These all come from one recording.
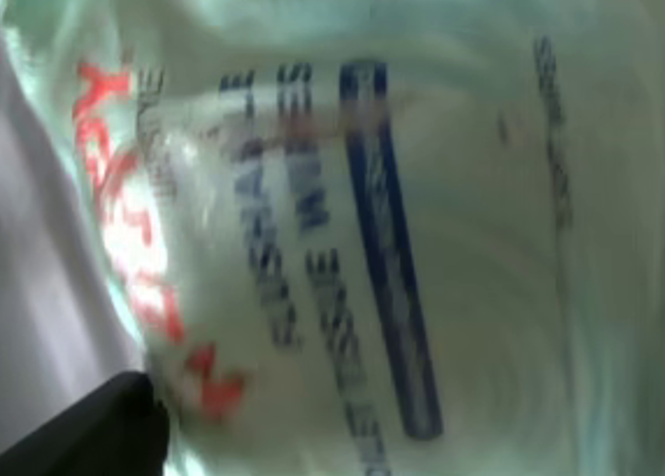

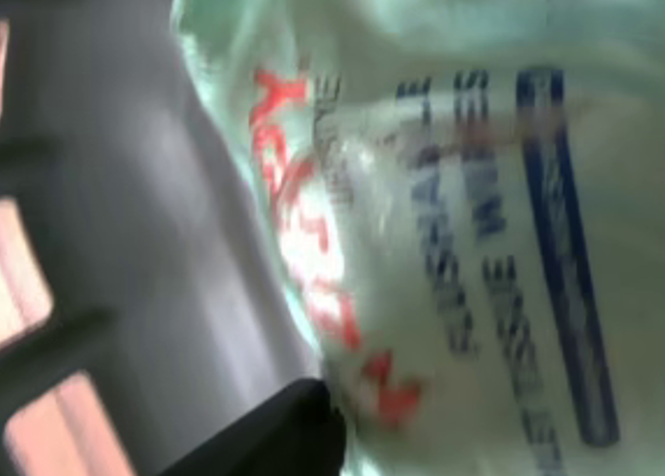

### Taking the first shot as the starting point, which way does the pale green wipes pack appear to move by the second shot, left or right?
right

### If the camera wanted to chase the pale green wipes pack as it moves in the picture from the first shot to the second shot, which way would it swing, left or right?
right

